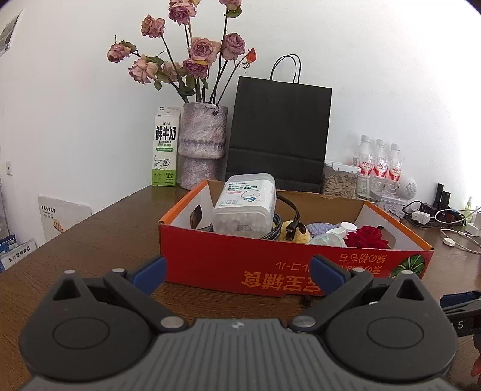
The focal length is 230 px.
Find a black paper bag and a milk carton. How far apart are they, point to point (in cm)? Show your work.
Black paper bag: at (280, 135), depth ≈ 54.9 cm
Milk carton: at (164, 147), depth ≈ 59.8 cm
Difference in the image plane ≈ 31.3 cm
Depth difference = 59.8 − 54.9 = 4.9 cm
Straight-line distance = √(difference in the image plane² + depth difference²) = √(31.3² + 4.9²) = 31.7 cm
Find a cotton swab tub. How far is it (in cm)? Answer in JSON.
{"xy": [245, 204], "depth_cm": 23.0}
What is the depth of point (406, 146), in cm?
60.8
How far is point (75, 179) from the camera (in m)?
0.76
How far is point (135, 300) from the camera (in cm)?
6.7
